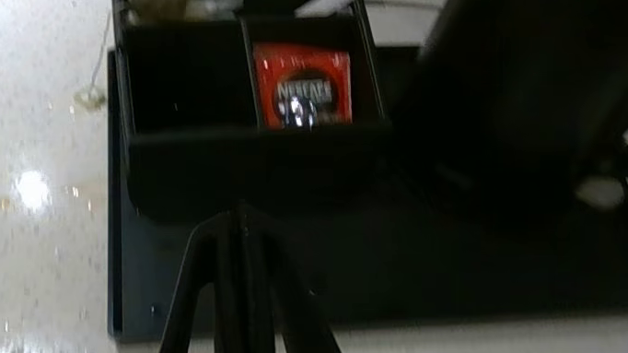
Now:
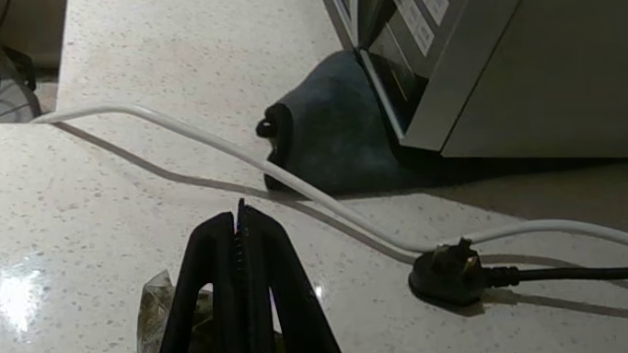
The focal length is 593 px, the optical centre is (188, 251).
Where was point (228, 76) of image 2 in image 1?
out of view
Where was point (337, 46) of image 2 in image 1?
out of view
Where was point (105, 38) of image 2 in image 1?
out of view
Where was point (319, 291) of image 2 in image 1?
hidden
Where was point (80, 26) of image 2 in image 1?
out of view
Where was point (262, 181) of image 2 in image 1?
out of view
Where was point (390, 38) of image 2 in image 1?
out of view
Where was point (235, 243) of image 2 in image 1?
on the gripper
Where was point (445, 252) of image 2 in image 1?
out of view
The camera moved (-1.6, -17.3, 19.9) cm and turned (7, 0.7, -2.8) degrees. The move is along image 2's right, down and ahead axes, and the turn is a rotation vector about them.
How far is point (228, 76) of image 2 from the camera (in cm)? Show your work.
In image 1: out of view, so can't triangulate
Depth ≈ 45.7 cm
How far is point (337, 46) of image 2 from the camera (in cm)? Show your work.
In image 1: out of view, so can't triangulate
Depth ≈ 49.1 cm
